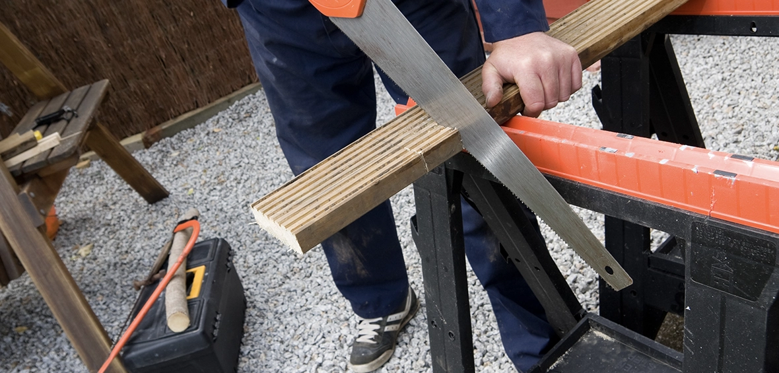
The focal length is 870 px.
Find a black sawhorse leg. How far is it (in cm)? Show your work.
Position in the image: (645, 113)
Opposite edges: (643, 333), (645, 32)
Size in pixels = √((645 − 643)² + (333 − 32)²) = 301 px
True size ≈ 55.0 cm
Depth = focal length × true size / size in pixels = 870 × 55.0 / 301 = 159.0 cm
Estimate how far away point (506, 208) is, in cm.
135.0
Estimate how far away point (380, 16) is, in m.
1.092
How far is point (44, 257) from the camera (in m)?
1.874
